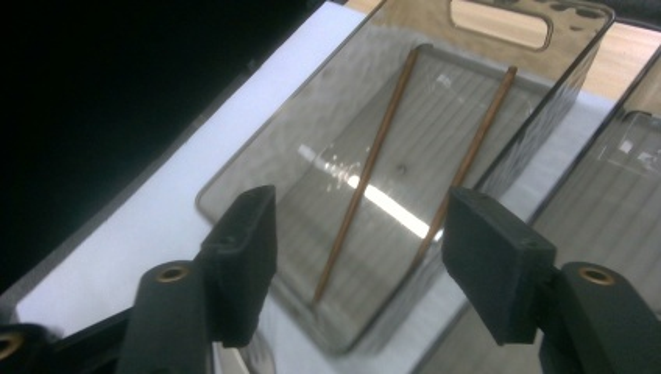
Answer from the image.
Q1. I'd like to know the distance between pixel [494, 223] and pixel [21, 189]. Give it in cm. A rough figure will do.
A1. Roughly 134 cm.

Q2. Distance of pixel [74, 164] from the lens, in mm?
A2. 1074 mm.

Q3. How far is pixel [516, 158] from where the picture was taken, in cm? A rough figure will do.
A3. The camera is 22 cm from pixel [516, 158].

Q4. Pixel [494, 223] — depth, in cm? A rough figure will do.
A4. It's about 8 cm away.

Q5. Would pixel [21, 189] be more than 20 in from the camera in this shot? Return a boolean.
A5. true

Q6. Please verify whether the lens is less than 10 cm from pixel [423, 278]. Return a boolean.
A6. false

